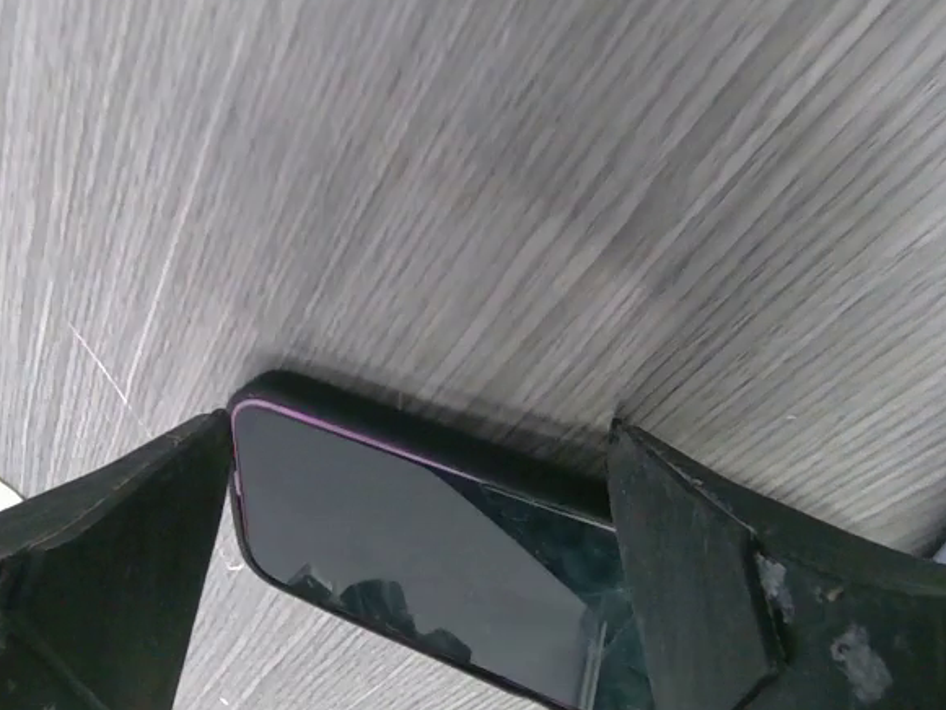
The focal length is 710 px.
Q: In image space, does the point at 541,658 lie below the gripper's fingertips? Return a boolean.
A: True
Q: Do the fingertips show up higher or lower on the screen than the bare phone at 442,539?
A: Higher
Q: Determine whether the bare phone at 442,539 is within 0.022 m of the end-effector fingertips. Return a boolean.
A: False
